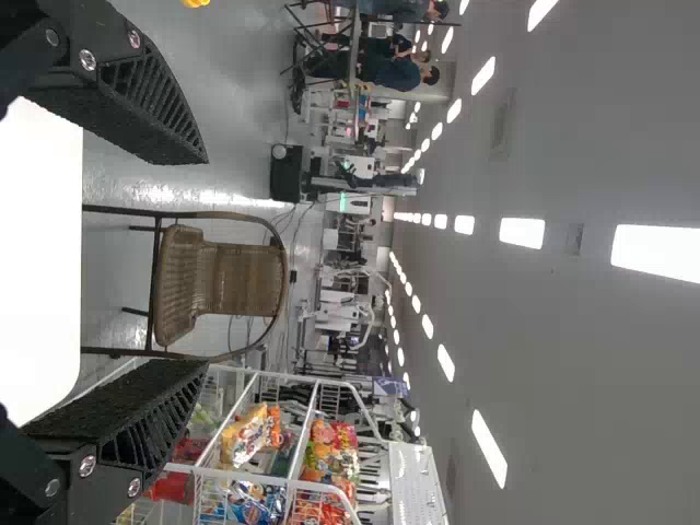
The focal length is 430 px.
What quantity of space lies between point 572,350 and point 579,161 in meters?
1.52

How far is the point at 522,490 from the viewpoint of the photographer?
3.86 metres

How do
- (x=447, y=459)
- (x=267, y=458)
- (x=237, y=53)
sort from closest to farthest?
(x=267, y=458)
(x=237, y=53)
(x=447, y=459)

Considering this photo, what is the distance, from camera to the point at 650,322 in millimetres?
2470

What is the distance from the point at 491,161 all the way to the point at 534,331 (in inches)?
101.65

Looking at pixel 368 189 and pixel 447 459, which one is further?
pixel 447 459

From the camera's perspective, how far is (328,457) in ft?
5.47

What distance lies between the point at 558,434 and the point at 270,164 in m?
3.55

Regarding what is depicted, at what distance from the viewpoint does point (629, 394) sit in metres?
2.59

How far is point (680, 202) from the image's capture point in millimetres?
2331

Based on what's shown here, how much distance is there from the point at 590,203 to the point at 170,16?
3.02 metres

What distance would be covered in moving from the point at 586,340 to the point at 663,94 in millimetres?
1681

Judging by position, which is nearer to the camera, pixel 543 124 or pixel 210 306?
pixel 210 306

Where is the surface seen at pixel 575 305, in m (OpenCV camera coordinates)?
(1.702, 0.353, 3.304)

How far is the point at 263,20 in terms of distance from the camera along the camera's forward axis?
366.8cm

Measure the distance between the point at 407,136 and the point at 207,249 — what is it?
8.30m

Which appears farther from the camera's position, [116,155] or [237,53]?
[237,53]

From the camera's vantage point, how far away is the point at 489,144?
5.80 meters

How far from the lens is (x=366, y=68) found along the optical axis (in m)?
5.53

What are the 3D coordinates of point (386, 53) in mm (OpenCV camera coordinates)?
(414, -2705, 5592)

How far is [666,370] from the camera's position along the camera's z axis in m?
2.31

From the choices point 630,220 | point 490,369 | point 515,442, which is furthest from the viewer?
point 490,369

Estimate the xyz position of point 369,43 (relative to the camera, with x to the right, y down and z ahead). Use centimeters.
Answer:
(18.4, -280.7, 553.6)
